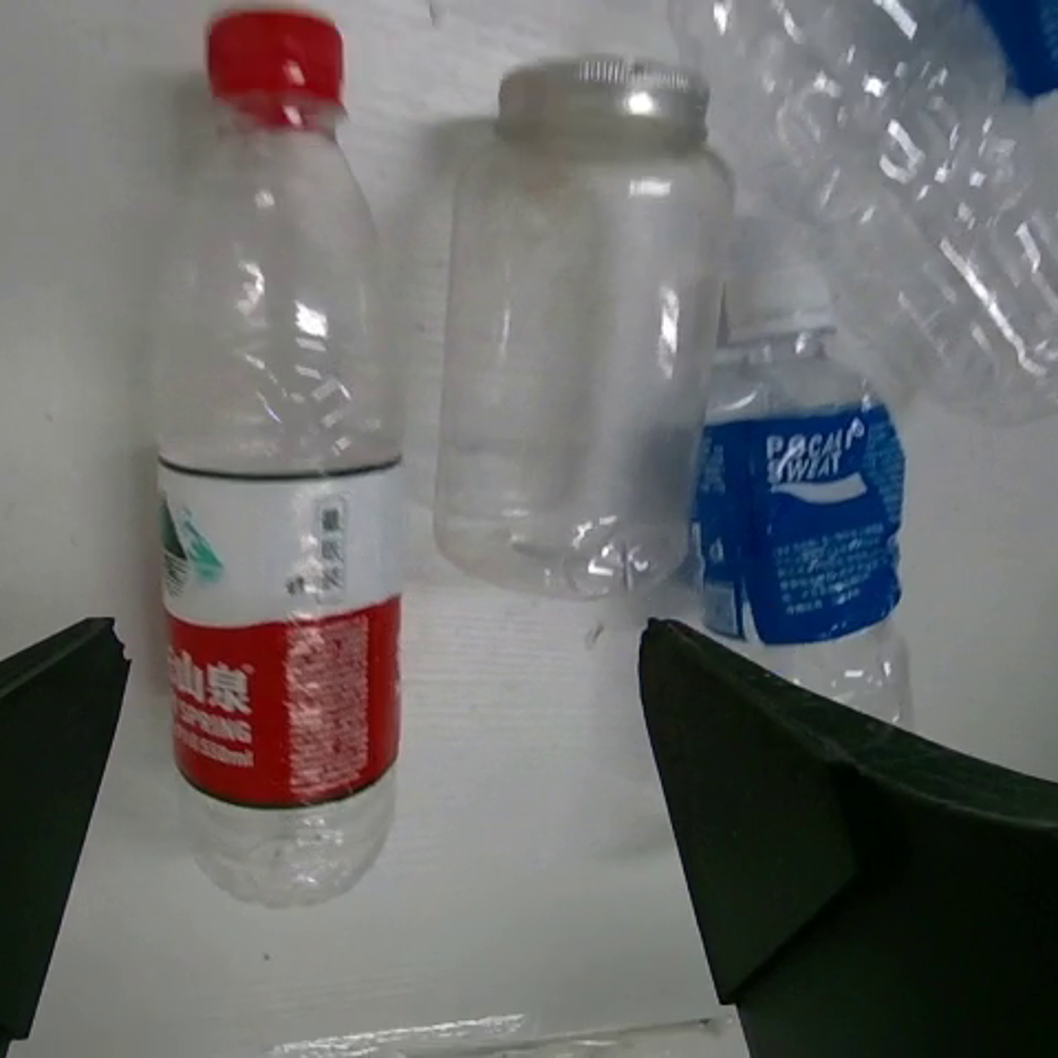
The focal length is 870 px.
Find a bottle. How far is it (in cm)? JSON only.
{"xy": [281, 375], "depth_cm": 20.4}
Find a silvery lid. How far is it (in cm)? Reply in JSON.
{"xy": [594, 87], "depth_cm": 20.3}
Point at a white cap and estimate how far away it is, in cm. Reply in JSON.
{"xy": [774, 292], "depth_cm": 26.0}
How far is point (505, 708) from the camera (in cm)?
30.5
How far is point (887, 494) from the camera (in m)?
0.26
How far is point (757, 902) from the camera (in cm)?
10.2
